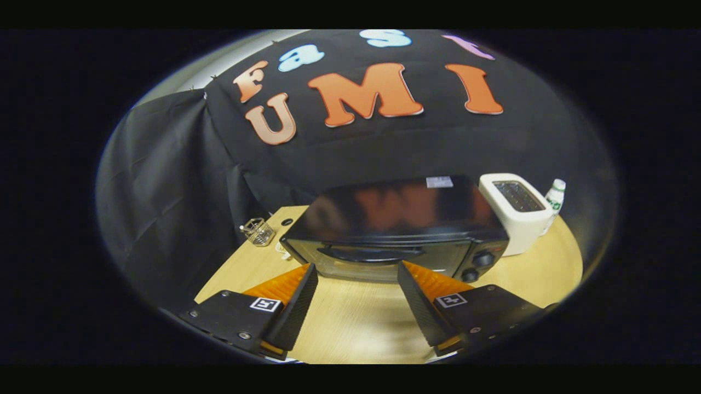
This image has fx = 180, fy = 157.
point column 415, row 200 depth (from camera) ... 32.1cm
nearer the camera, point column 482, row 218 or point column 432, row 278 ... Point column 432, row 278
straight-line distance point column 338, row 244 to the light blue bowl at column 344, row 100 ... Not visible
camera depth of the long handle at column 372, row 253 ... 25.5cm
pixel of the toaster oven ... column 395, row 229
